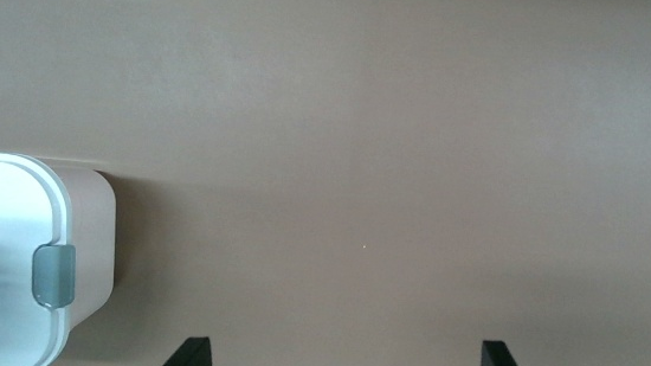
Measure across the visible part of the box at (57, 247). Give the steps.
Real span ≈ 19.7 cm
Edges: (57, 167), (57, 354)
Span in the image = 354 - 167 = 187 px
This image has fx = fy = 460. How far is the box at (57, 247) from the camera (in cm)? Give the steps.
Depth = focal length × real span / span in the image = 460 × 19.7 / 187 = 48.5 cm
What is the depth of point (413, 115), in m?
0.603
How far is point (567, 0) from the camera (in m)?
0.593
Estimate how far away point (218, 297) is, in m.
0.620
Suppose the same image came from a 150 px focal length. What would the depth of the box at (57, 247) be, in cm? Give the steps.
Depth = focal length × real span / span in the image = 150 × 19.7 / 187 = 15.8 cm
